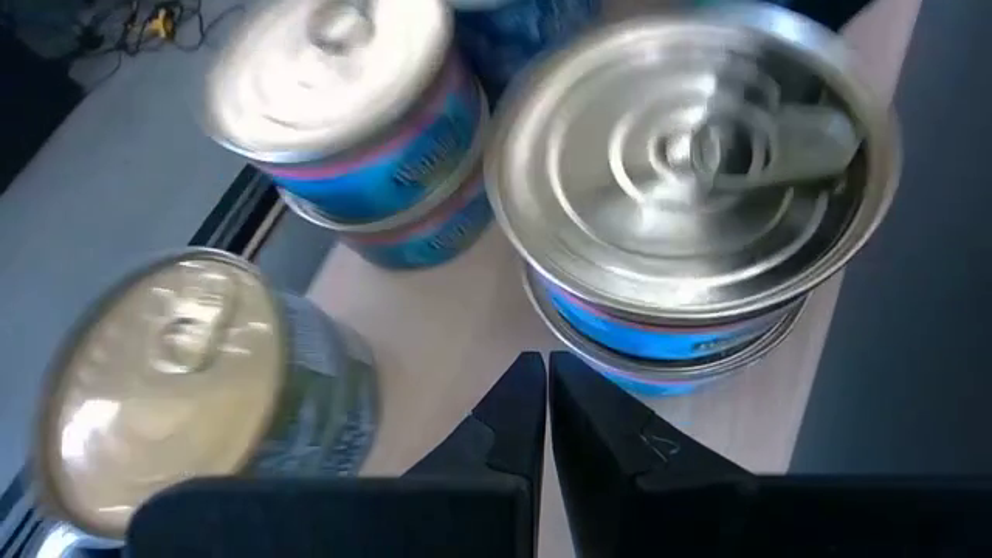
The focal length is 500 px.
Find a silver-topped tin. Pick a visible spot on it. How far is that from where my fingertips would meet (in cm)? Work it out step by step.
Where the fingertips would meet: pixel (546, 371), depth ≈ 11.0 cm
Silver-topped tin: pixel (670, 208), depth ≈ 10.9 cm
Forward = object depth − fingertip depth = 10.9 − 11.0 = -0.1 cm
Right of the fingertips ≈ 2.7 cm
Down from the fingertips ≈ -3.5 cm
Distance = √(forward² + right² + down²) = √((-0.1)² + 2.7² + (-3.5)²) = 4.4 cm
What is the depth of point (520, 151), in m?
0.122
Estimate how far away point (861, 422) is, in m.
0.158
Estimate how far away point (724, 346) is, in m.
0.126
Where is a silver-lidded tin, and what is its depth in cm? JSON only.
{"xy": [211, 380], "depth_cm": 14.3}
